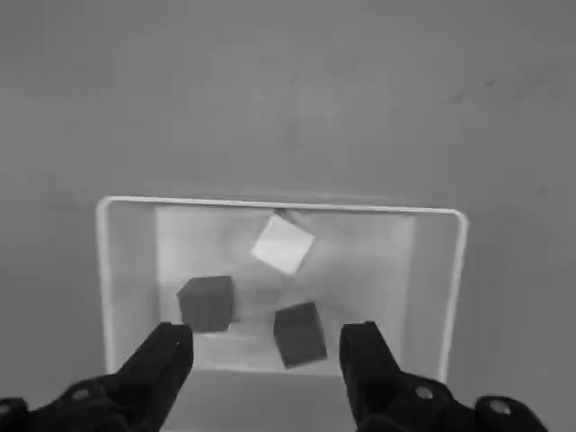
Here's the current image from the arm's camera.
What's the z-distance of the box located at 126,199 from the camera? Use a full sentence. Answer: The range from the camera to the box located at 126,199 is 11.7 in.
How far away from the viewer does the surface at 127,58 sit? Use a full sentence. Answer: The distance from the camera to the surface at 127,58 is 14.3 in.
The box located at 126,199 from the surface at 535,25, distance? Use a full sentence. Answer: The real-world distance between the box located at 126,199 and the surface at 535,25 is approximately 17.1 in.
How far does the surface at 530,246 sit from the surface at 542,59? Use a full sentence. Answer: The surface at 542,59 and the surface at 530,246 are 7.9 in apart.
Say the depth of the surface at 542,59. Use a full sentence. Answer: The distance between the camera and the surface at 542,59 comes out to 14.1 in.
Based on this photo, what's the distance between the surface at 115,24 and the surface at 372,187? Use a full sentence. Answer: The actual distance between the surface at 115,24 and the surface at 372,187 is close to 12.6 in.
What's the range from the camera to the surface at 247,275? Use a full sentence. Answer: The photo places the surface at 247,275 at a depth of 16.0 in.
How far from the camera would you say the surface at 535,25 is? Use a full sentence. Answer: The range from the camera to the surface at 535,25 is 13.9 in.
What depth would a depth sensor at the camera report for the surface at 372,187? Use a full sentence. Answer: The surface at 372,187 appears at a camera distance of 15.2 in.
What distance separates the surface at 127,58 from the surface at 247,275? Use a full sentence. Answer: distance from the surface at 127,58 to the surface at 247,275 is roughly 10.6 in
